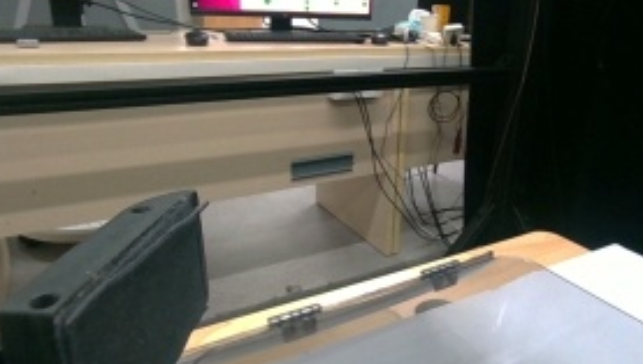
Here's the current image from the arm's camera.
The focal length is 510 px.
The distance from the camera to the box seen at x=495, y=362 is 0.37 metres.
The camera depth at the spot at pixel x=632, y=119 is 1.27 metres.
The extra depth of the spot at pixel x=163, y=33 over the spot at pixel x=17, y=61 is 0.47 metres.
Seen from the camera, the spot at pixel x=3, y=128 lies at a depth of 1.19 metres.
The distance from the camera to the spot at pixel x=286, y=66 is 1.35 metres.
Measured from the camera, the farther of the spot at pixel x=12, y=124 and the spot at pixel x=579, y=110 is the spot at pixel x=579, y=110.
